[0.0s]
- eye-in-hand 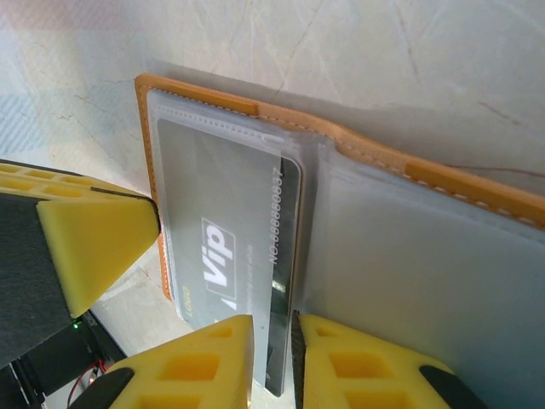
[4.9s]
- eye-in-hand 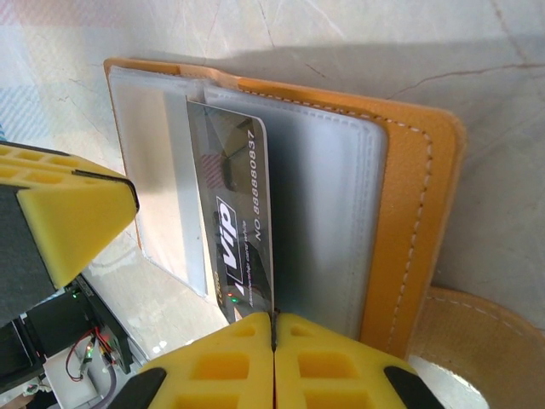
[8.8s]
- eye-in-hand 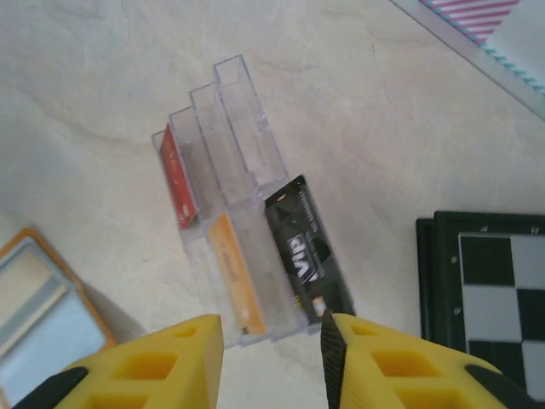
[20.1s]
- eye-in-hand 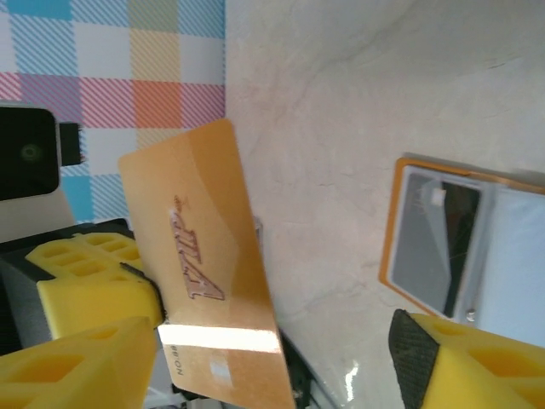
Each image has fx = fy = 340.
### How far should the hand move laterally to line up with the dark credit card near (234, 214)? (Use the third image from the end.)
Left 10 millimetres.

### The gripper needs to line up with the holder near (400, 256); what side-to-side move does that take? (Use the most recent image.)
Right 97 millimetres.

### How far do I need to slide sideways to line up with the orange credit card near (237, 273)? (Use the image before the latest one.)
Left 26 millimetres.

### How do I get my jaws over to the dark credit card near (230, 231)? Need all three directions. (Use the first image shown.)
Left 12 millimetres, then up 23 millimetres, then forward 15 millimetres.

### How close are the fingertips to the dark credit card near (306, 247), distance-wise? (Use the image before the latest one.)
About 125 millimetres.

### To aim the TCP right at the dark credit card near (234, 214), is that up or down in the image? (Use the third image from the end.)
Up.

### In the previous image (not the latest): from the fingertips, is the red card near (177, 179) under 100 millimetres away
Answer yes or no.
No.

